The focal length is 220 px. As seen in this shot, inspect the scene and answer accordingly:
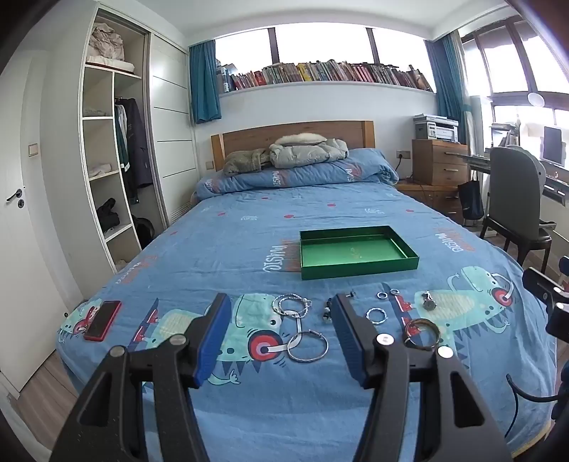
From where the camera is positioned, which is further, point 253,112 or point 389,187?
point 253,112

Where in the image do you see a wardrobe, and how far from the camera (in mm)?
[114, 160], 1049 mm

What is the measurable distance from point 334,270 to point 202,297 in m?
0.317

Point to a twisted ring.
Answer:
[375,315]

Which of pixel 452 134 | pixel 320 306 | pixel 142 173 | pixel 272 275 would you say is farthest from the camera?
pixel 452 134

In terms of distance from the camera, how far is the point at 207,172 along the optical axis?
2135 millimetres

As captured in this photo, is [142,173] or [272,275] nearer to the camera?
[272,275]

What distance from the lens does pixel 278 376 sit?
0.292m

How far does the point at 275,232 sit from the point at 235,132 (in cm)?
156.1

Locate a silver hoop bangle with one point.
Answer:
(308, 347)

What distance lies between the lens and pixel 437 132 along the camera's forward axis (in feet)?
4.876

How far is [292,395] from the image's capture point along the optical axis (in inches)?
10.25

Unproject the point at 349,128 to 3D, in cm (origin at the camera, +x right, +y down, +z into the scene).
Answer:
(64.1, -104.6, 179.6)

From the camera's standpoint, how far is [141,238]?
4.766ft

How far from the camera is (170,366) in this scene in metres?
0.059

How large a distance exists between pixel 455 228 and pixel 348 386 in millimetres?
766

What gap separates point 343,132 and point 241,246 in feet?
5.459

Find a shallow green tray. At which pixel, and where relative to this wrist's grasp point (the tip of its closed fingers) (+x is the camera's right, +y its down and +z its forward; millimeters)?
[356, 271], offset (174, 39, 354)

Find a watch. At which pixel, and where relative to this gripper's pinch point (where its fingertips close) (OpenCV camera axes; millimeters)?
[427, 301], offset (300, 92, 231)

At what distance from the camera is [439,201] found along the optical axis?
64.70 inches

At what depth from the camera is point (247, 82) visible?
1.759 metres

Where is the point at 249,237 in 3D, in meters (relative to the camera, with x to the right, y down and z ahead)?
(-0.116, -0.007, 0.782)

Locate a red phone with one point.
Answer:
(103,320)
